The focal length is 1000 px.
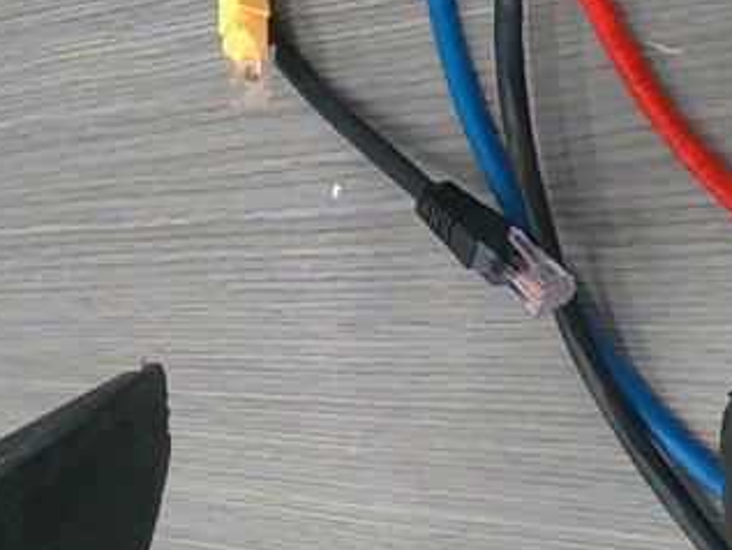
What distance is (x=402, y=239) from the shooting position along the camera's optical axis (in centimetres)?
26.2

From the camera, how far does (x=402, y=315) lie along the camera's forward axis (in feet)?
0.874

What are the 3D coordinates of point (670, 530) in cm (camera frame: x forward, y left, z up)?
(23.4, -7.4, -6.2)

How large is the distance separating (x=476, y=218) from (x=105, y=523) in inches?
4.83

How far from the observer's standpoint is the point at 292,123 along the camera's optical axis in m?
0.275

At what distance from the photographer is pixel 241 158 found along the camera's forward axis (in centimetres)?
28.7

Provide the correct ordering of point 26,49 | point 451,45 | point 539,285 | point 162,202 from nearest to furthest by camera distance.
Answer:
point 539,285, point 451,45, point 162,202, point 26,49

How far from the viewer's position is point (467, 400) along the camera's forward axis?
26.0 centimetres

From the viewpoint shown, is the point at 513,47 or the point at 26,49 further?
the point at 26,49

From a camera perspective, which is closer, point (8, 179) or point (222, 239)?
point (222, 239)

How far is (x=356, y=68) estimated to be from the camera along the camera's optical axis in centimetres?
26.1

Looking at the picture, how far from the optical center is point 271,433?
11.80 inches

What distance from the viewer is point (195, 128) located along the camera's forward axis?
295 millimetres

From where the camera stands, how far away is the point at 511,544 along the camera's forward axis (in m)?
0.260

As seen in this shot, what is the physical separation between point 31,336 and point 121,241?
0.195 feet

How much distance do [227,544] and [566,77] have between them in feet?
0.598

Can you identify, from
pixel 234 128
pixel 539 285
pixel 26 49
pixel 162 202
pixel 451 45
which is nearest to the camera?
pixel 539 285

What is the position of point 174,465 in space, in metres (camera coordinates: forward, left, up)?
(0.325, 0.060, -0.061)

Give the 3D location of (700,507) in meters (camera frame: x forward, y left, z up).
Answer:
(0.229, -0.079, -0.055)

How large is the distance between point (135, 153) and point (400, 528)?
0.450ft

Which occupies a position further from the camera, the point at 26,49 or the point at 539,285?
the point at 26,49

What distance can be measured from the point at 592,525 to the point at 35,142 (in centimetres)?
21.3

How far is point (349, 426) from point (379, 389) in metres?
0.016
